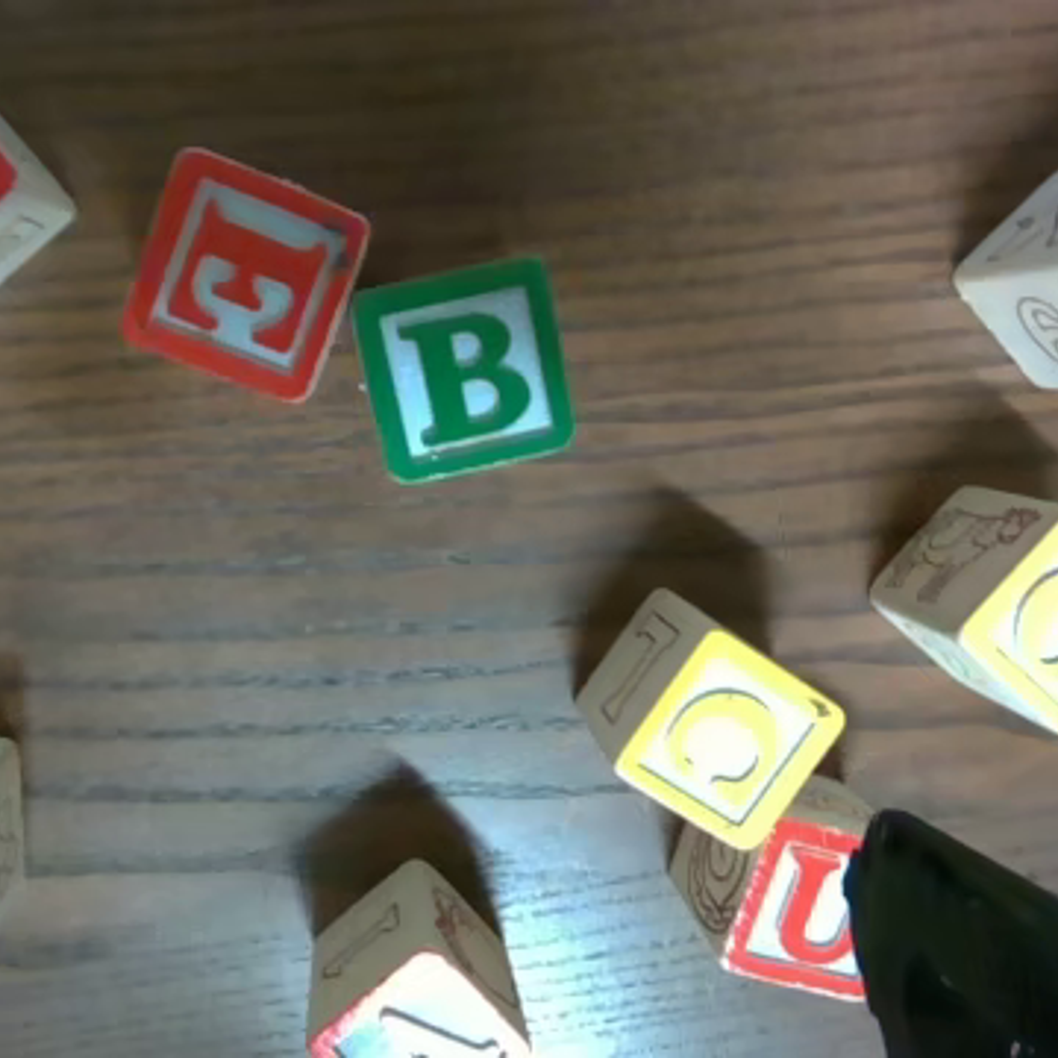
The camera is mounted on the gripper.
From the camera's view, which way should the block at (254, 260) not be slid if it is meant to get closer to the green-bordered cube at (454, 333) sideways: right or left? Left
Which of the block at (254, 260) or the green-bordered cube at (454, 333) would a right-to-left scan of the image pass over first? The green-bordered cube
Would a line sliding down from the top of the photo reach the yellow-faced cube at (715, 733) before the green-bordered cube at (454, 333)? No
If your eyes travel down the frame, which of the green-bordered cube at (454, 333) or the yellow-faced cube at (715, 733) is the final one they meet? The yellow-faced cube
